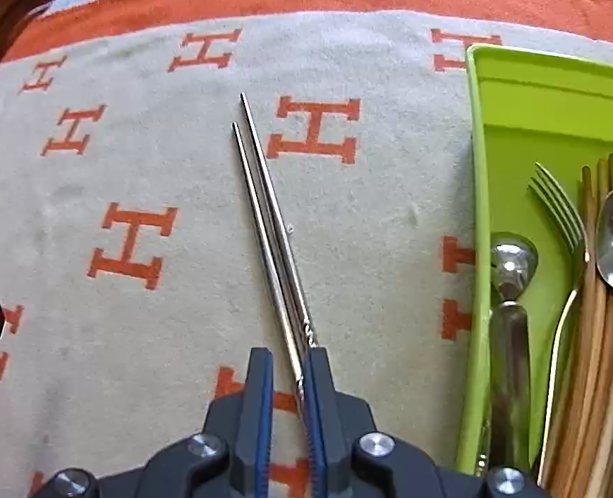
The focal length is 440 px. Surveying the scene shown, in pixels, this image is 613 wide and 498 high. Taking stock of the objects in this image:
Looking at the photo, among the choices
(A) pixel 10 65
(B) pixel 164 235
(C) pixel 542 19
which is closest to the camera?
(B) pixel 164 235

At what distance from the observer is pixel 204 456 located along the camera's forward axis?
2.97 inches

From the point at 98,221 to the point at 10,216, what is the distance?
8.6cm

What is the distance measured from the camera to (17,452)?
170 mm

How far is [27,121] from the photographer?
28.9cm

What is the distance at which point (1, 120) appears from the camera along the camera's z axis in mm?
303

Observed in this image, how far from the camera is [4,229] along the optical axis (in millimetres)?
239

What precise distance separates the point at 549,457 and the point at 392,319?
0.08m

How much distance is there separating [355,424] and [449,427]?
77 mm

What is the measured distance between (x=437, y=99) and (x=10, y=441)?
29.5cm

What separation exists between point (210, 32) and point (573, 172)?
25.6 cm

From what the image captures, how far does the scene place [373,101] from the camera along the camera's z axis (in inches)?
8.78

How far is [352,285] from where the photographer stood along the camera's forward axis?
0.593 feet

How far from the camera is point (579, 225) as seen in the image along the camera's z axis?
16.0 centimetres

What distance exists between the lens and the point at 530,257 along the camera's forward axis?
16.2cm

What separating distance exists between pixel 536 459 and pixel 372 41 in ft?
0.79

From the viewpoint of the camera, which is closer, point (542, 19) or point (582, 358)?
point (582, 358)

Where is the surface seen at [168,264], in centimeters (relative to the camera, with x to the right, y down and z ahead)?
(-6.6, 0.8, 20.2)

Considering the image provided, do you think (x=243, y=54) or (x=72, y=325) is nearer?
(x=72, y=325)

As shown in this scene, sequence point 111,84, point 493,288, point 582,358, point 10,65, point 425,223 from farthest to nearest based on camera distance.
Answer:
point 10,65
point 111,84
point 425,223
point 493,288
point 582,358

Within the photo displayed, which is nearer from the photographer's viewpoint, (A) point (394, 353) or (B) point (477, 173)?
(B) point (477, 173)

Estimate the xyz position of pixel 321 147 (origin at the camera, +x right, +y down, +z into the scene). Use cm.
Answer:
(0.8, -5.1, 21.6)

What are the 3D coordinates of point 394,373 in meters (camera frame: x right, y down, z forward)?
(0.035, 0.048, 0.161)
